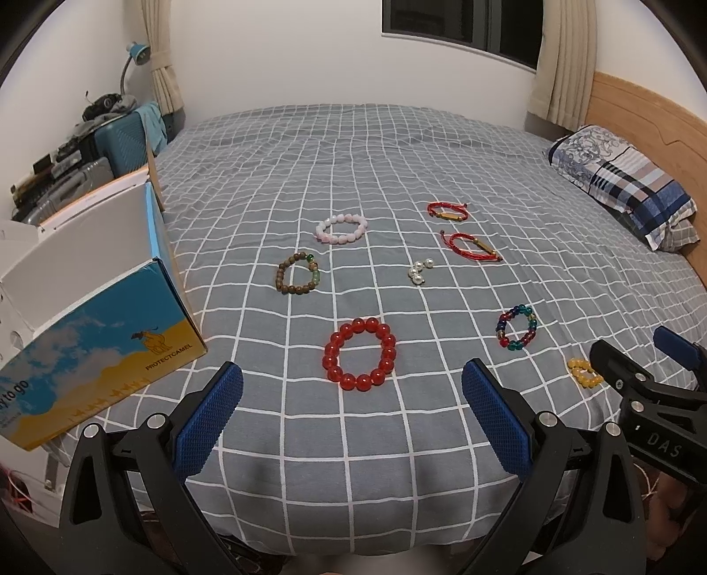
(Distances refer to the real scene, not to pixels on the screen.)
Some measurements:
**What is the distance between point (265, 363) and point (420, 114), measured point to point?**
approximately 1.112m

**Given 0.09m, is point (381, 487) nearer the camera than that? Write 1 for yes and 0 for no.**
0

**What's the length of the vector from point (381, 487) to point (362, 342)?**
approximately 0.136m

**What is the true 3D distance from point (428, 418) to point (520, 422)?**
approximately 0.147m

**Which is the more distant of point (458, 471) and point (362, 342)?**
point (362, 342)

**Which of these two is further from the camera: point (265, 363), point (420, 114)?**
point (420, 114)

